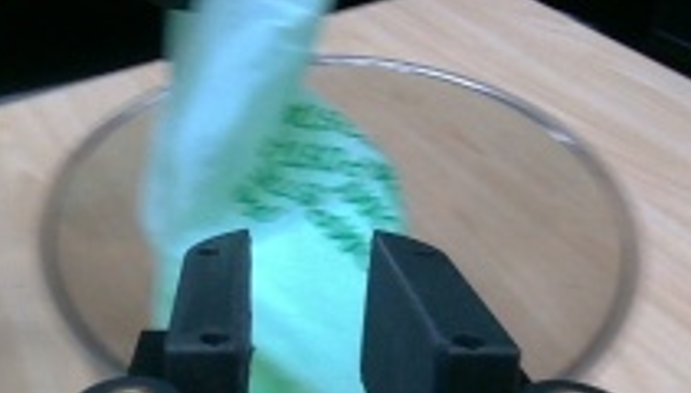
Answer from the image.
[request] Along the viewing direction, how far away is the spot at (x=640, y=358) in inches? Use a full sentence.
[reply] From the viewpoint of this photo, the spot at (x=640, y=358) is 14.6 inches away.
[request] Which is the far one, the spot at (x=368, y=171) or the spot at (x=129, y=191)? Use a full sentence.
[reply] Given the spot at (x=368, y=171) and the spot at (x=129, y=191), the farther one from the lens is the spot at (x=129, y=191).
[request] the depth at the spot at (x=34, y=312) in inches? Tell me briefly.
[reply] The spot at (x=34, y=312) is at a depth of 14.6 inches.
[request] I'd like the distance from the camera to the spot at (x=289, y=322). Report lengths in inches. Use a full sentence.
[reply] The spot at (x=289, y=322) has a depth from the camera of 6.6 inches.
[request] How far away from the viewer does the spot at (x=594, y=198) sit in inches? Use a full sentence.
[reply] The spot at (x=594, y=198) lies at roughly 8.7 inches from the camera.
